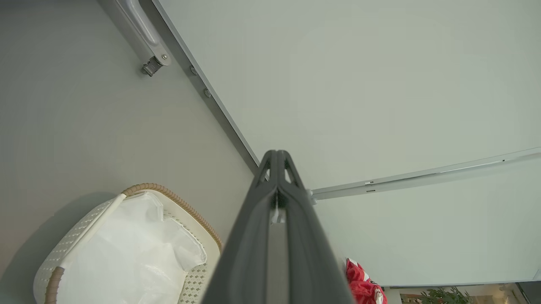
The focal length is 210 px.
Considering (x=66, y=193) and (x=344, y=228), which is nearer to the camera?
(x=66, y=193)

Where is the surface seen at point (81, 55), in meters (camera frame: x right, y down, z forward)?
(-0.470, -0.257, 0.478)

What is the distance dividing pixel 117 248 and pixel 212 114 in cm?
62.0

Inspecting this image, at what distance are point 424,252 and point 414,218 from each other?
1.026ft

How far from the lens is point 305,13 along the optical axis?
1.898ft

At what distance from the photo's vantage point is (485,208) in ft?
2.761

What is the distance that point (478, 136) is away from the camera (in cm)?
67.1

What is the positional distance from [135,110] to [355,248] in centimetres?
126.7

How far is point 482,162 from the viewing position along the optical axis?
2.357ft

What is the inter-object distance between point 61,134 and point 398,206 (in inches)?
46.88

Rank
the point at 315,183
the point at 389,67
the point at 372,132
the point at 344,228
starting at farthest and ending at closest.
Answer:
the point at 344,228 → the point at 315,183 → the point at 372,132 → the point at 389,67

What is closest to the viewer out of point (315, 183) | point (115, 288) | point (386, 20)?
point (115, 288)

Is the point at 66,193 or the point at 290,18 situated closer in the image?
the point at 66,193

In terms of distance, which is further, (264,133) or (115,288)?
(264,133)

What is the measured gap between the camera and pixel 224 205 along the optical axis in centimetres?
79.8

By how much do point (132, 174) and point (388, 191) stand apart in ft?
3.149

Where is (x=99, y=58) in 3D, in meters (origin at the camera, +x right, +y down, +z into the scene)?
(-0.454, -0.266, 0.515)

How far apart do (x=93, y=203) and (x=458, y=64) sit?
39.55 inches

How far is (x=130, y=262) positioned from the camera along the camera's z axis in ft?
1.352

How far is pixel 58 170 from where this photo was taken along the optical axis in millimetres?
387

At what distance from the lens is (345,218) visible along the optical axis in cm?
105.5

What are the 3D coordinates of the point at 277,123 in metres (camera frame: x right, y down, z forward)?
(0.023, -0.143, 0.803)

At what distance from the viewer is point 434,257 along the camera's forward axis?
1107 mm
